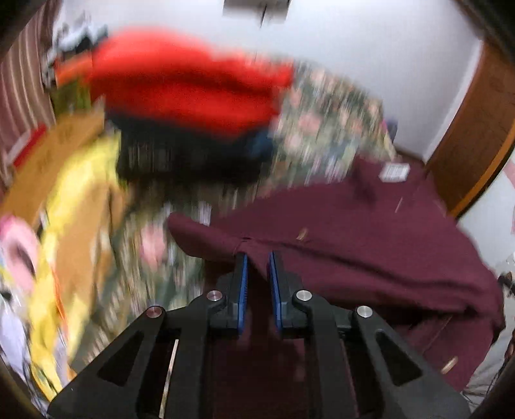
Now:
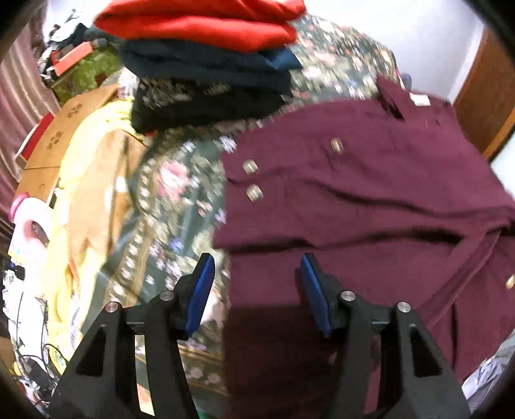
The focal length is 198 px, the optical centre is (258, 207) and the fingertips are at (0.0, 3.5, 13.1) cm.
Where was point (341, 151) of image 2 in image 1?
[307, 239]
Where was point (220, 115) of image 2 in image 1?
[200, 176]
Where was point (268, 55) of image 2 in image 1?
[246, 137]
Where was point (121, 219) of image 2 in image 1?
[105, 271]
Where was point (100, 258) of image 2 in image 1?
[85, 305]
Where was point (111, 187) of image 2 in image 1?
[95, 238]
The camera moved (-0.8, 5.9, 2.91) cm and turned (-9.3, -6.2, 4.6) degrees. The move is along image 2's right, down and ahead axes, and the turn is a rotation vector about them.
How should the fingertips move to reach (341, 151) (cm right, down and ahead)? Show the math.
In image 1: (307, 239)
Lens distortion: too large to triangulate
Depth by eye ≈ 17.0 cm
Right of the camera ≈ 8.0 cm
Down from the camera ≈ -5.3 cm
Offset = (right, down, depth) − fingertips = (8.0, -5.3, 17.0) − (0.0, 3.5, 13.1) = (8.0, -8.8, 3.9) cm
Would closing now pinch that exact spot? no
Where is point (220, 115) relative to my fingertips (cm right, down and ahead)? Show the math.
In image 1: (200, 176)
Lens distortion: too large to triangulate
Depth by eye ≈ 28.2 cm
Right of the camera ≈ -5.9 cm
Down from the camera ≈ -14.3 cm
Offset = (right, down, depth) − fingertips = (-5.9, -14.3, 28.2) − (0.0, 3.5, 13.1) = (-5.9, -17.8, 15.1) cm
Would closing now pinch that exact spot? no
